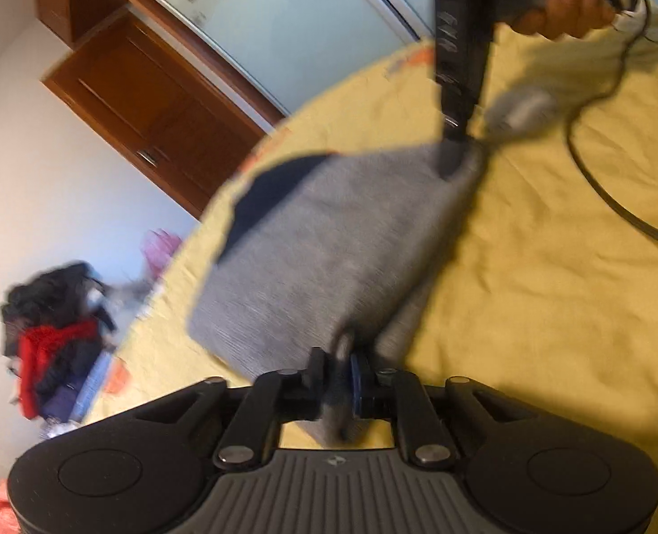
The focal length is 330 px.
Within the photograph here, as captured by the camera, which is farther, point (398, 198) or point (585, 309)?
point (398, 198)

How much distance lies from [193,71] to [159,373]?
2.56 meters

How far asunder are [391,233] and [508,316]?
0.257ft

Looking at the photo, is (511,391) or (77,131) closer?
(511,391)

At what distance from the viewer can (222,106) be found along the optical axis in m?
2.31

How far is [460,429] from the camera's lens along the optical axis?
0.235ft

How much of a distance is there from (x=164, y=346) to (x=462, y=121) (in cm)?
44.7

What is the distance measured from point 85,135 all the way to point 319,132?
7.234 feet

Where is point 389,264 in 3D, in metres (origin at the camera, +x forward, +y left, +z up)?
(0.166, -0.030, 0.001)

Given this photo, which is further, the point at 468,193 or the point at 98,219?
the point at 98,219

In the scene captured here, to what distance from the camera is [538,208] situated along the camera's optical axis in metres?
0.14

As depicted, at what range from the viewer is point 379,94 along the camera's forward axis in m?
0.44

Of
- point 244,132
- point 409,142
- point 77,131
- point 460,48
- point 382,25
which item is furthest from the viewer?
point 244,132

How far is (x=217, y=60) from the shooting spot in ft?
3.97

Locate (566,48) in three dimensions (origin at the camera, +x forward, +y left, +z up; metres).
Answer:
(0.200, -0.217, 0.205)

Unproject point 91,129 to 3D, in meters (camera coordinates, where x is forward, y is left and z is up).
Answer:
(1.772, 1.666, 0.977)

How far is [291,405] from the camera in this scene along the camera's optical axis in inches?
3.66

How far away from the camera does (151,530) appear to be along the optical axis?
0.113 ft

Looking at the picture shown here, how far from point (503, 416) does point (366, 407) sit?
4.0 centimetres

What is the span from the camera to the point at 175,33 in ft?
3.60

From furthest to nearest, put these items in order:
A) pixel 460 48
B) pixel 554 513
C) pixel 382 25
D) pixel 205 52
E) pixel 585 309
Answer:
pixel 205 52, pixel 382 25, pixel 460 48, pixel 585 309, pixel 554 513

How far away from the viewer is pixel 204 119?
2.23 m

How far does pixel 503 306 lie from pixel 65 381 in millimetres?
1761
